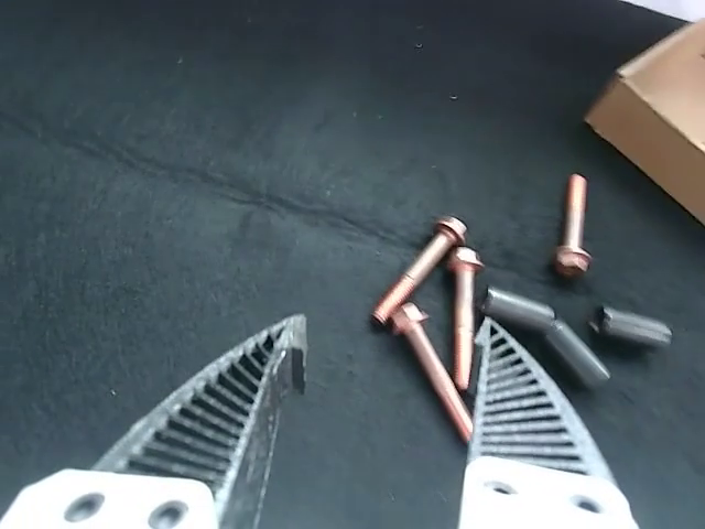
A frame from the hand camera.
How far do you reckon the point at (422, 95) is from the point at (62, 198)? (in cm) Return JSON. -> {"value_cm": 23.7}
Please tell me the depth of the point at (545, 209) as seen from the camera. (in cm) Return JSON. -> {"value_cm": 31.8}
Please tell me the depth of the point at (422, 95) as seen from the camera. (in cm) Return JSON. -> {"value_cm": 34.9}
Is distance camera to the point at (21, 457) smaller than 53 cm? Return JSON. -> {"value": true}
